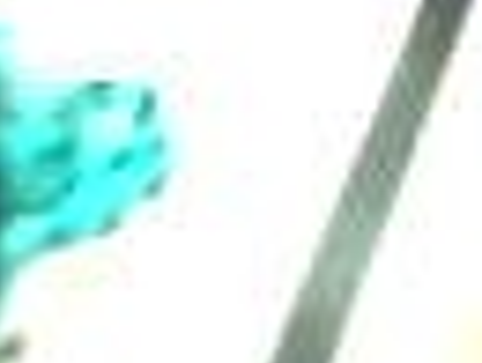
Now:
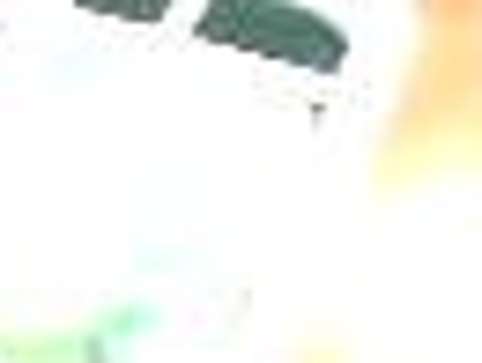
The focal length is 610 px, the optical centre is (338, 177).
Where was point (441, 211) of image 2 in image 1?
out of view
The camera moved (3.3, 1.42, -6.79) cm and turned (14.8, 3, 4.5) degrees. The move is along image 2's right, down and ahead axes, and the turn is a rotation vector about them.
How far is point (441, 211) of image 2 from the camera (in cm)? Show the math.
In image 1: out of view, so can't triangulate
Depth ≈ 35.4 cm
